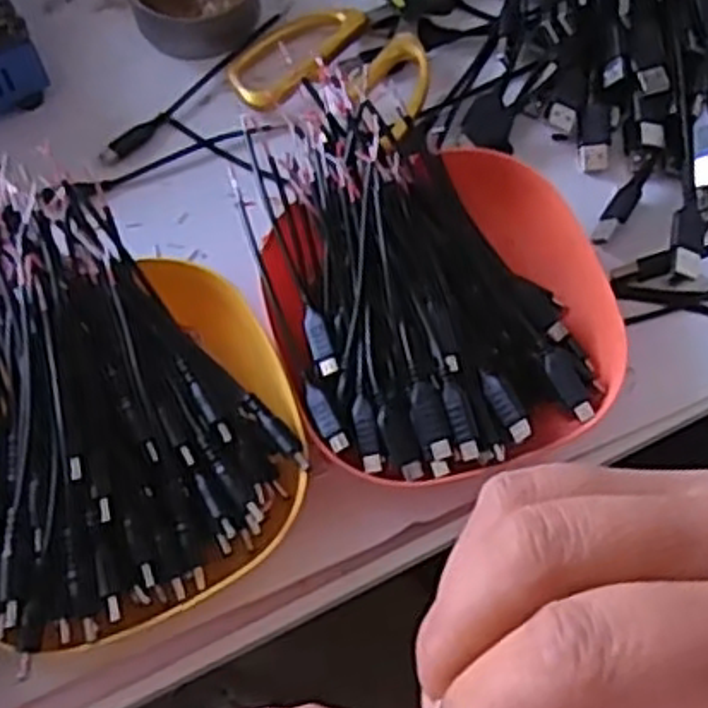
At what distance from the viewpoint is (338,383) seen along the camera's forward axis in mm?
378

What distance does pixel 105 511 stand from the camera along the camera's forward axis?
1.148ft

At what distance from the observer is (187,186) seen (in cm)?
44.9

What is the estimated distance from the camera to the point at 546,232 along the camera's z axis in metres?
0.41

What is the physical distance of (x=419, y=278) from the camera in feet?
1.25

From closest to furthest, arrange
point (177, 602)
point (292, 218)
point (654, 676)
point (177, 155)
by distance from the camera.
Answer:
point (654, 676) → point (177, 602) → point (292, 218) → point (177, 155)

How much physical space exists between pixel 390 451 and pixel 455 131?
17.0cm

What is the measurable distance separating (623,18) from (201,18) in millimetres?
206

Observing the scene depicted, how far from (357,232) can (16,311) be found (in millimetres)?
134

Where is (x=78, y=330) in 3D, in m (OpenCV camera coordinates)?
(-0.104, -0.009, 0.368)

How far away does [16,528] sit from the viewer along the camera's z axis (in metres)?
0.34

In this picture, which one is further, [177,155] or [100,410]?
[177,155]

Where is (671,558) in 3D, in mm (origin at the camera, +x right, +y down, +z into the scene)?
(57, 37, 172)

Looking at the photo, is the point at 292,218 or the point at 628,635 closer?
the point at 628,635

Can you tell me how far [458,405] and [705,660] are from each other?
20.7 cm

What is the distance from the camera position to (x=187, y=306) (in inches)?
15.60

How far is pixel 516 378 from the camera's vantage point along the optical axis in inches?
15.15

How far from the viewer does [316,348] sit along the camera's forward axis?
0.38 m

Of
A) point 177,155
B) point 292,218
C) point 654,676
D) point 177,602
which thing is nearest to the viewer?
point 654,676

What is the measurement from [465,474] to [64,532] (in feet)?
0.48

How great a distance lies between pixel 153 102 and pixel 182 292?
125mm

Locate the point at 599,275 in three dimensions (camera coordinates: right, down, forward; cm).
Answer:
(10.2, -3.3, 39.2)
